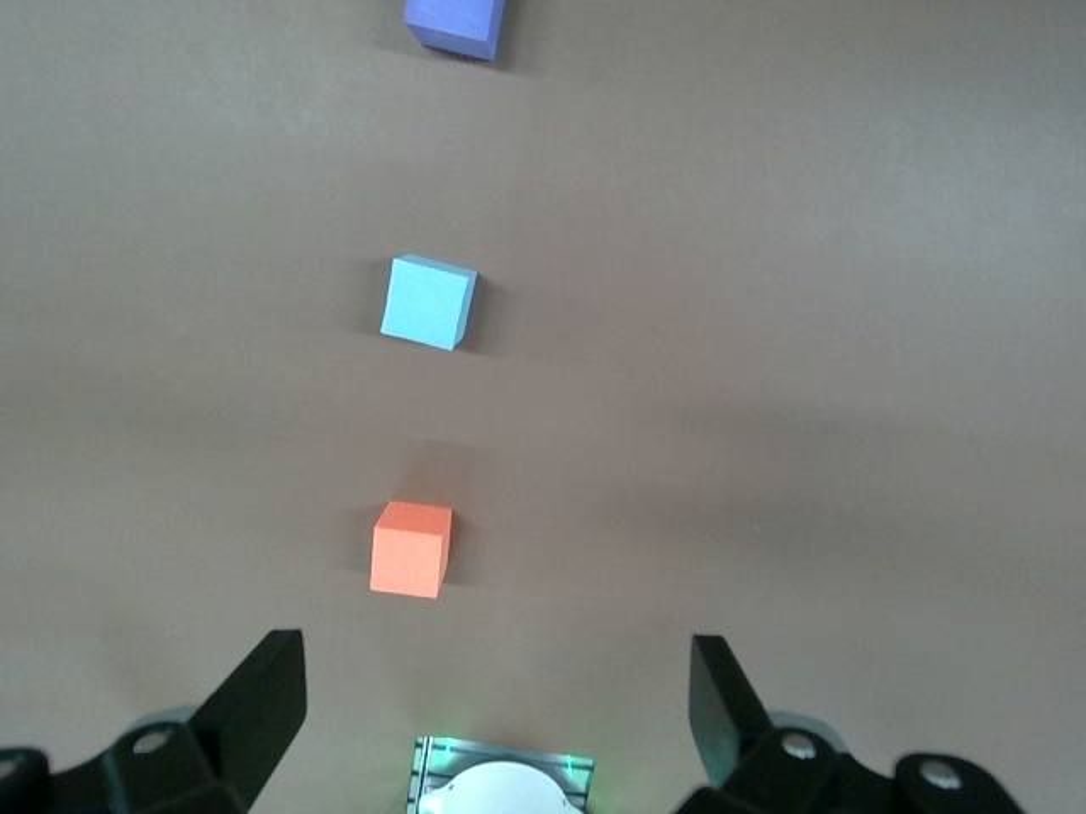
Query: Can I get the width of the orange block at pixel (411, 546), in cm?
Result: 6.7 cm
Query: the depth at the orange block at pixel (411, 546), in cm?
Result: 57.5 cm
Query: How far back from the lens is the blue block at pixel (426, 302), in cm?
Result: 51.2 cm
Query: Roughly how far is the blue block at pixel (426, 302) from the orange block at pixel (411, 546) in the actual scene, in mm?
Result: 215 mm
